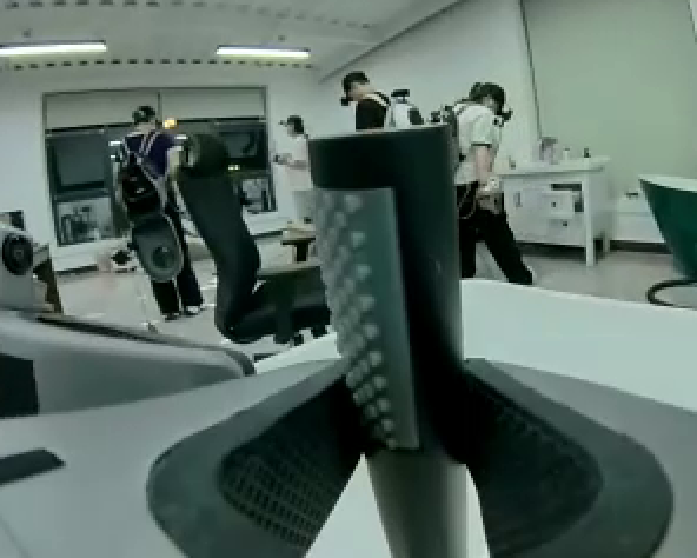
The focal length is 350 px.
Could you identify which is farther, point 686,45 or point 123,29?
point 123,29

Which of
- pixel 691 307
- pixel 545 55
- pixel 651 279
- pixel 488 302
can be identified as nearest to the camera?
pixel 488 302

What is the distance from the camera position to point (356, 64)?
4.641 meters

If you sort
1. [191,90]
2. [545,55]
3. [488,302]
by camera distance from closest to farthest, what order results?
[488,302], [545,55], [191,90]

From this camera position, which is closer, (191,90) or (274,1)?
(274,1)

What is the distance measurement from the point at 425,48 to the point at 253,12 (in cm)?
214.8

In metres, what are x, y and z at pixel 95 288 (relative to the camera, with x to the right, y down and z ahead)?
(-3.015, 0.241, 4.011)

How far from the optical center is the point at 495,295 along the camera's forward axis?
89.2cm

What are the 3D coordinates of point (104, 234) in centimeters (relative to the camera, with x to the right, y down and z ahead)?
(-364.1, -49.2, 495.0)

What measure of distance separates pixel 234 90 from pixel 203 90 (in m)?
0.437

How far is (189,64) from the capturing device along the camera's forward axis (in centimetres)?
433.4

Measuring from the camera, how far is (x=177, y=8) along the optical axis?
9.883 ft

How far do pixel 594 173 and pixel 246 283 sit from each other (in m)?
2.541

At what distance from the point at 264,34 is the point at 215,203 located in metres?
3.364

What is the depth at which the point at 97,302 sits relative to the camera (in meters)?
3.485

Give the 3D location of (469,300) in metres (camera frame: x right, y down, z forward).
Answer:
(0.319, 0.065, 0.925)

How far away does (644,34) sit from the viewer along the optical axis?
1762 mm

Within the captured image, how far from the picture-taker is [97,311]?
126.22 inches

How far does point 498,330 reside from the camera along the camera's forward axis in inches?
31.12

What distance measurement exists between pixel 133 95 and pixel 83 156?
1.134 m

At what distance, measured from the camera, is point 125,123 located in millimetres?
4523

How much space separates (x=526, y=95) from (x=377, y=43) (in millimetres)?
2354
